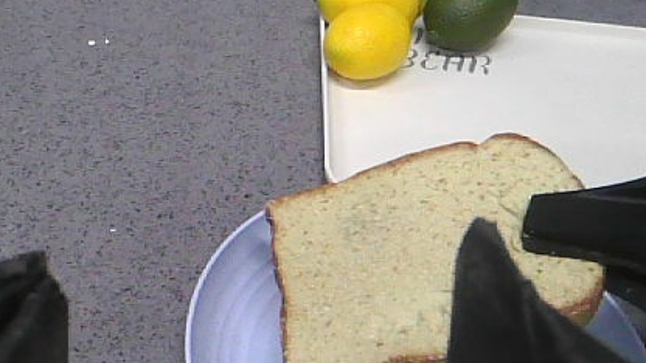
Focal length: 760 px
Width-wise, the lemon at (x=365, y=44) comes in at 6.5 centimeters.
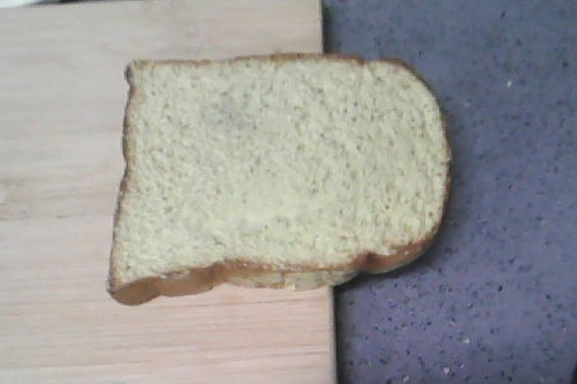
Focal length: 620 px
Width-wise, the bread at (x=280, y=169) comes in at 13.9 centimeters.
